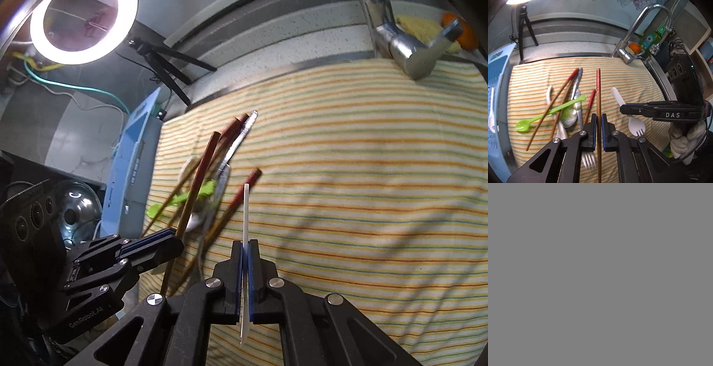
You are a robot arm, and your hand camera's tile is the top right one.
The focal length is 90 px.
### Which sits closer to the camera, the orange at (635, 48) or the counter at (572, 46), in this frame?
The counter

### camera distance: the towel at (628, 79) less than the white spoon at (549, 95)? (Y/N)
N

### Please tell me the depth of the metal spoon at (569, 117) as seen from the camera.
~6.4 inches

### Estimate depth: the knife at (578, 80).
~8.5 inches

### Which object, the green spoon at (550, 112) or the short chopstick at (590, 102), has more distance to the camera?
The short chopstick

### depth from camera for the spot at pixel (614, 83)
~9.8 inches

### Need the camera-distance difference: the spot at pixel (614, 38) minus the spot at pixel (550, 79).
~8.6 inches

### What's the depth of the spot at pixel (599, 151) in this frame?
~4.1 inches

